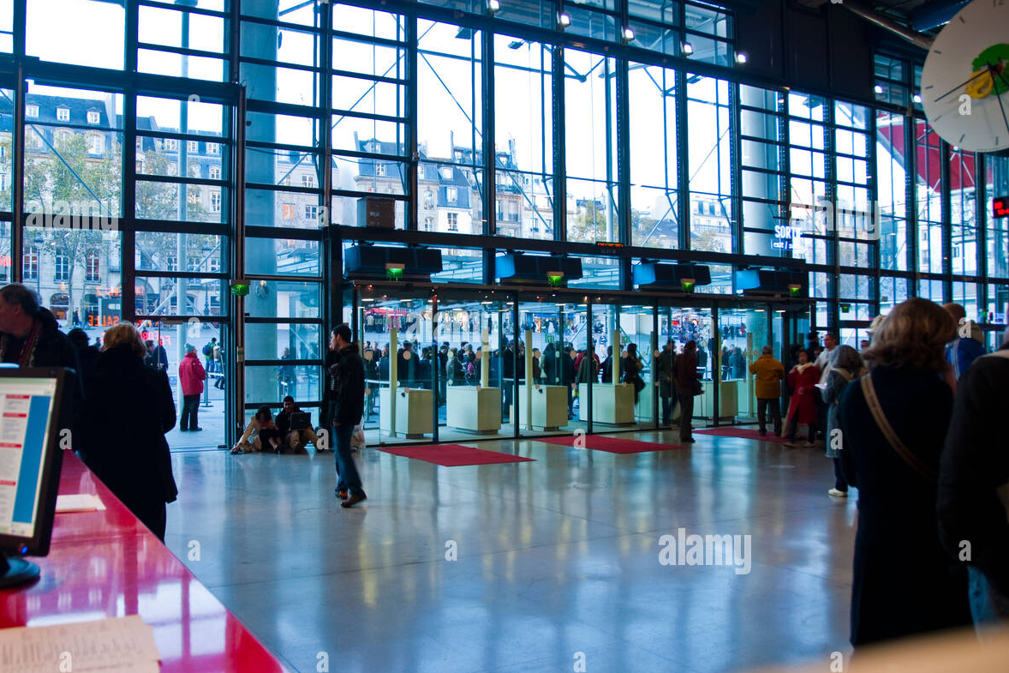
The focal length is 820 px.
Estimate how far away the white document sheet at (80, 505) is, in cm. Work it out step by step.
Edge pixels: (55, 508), (104, 505)
True span ≈ 17.7 cm
Span in pixels = √((104 − 55)² + (508 − 505)²) = 49 px
Distance = focal length × true span ÷ span in pixels = 820 × 17.7 ÷ 49 = 296.2 cm
